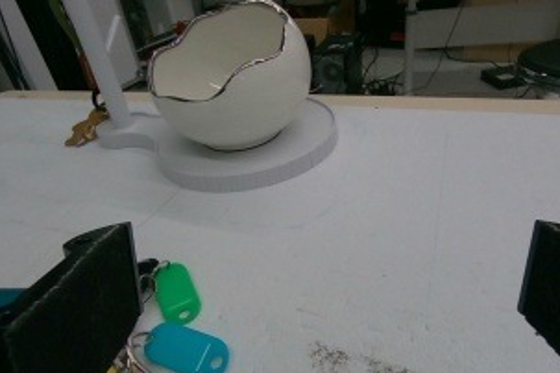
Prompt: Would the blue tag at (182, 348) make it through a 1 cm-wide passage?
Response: No.

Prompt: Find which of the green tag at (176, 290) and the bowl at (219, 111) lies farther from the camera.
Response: The bowl.

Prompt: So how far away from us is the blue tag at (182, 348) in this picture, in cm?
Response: Approx. 19.8 cm.

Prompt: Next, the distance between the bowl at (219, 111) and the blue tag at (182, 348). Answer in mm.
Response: Approx. 170 mm.

